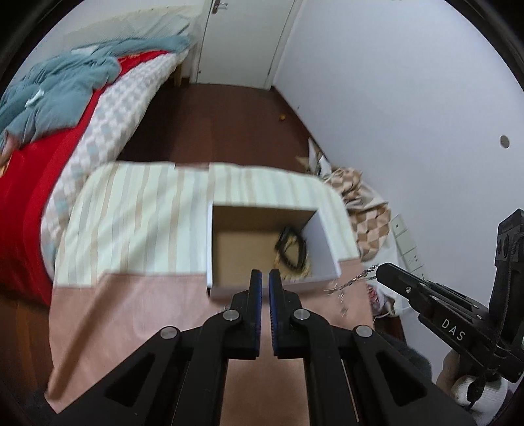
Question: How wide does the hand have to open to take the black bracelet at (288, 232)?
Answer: 2.5 in

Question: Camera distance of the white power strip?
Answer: 28.7 in

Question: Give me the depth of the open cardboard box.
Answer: 13.2 in

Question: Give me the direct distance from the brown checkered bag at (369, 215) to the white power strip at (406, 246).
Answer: 9.2 in

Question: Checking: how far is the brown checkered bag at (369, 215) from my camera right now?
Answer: 30.7 in

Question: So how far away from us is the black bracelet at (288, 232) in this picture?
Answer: 13.2 in

